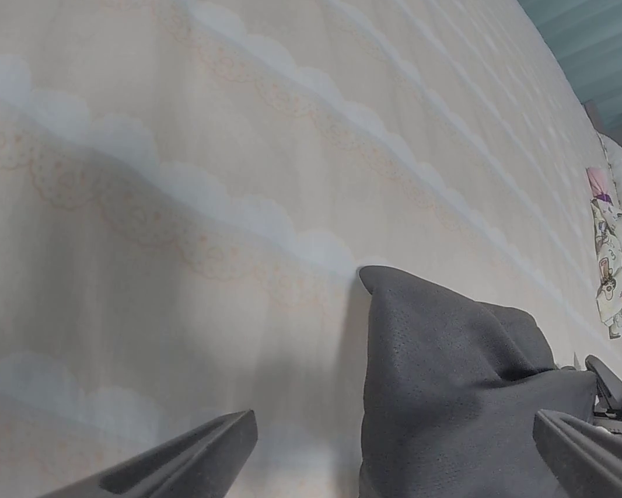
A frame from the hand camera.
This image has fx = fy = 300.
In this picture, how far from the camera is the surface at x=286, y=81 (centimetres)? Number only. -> 13.5
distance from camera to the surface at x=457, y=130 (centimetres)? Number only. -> 20.6
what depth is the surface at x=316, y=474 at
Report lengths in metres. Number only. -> 0.100
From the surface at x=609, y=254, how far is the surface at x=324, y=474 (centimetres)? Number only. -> 61.9
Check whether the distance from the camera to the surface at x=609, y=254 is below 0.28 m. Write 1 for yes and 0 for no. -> 0
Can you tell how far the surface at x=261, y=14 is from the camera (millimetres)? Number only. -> 135
